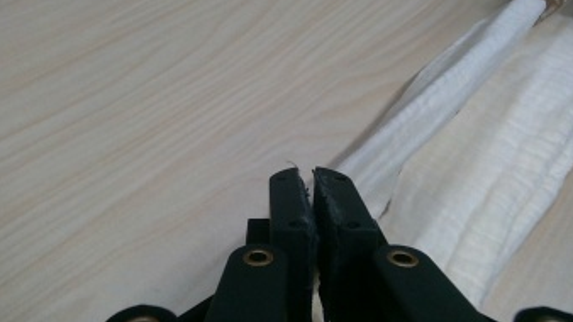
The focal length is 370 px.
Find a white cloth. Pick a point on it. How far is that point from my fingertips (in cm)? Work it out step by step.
Where the fingertips would meet: at (306, 200), depth ~ 11.4 cm
White cloth: at (482, 160), depth ~ 20.1 cm
Ahead = object depth - fingertip depth = 20.1 - 11.4 = 8.7 cm
Right of the fingertips ~ 10.4 cm
Down from the fingertips ~ -1.6 cm
Straight-line distance = sqrt(ahead**2 + right**2 + down**2) = sqrt(8.7**2 + 10.4**2 + (-1.6)**2) = 13.7 cm
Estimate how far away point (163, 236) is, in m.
0.173
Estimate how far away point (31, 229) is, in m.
0.173
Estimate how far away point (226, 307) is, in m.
0.060
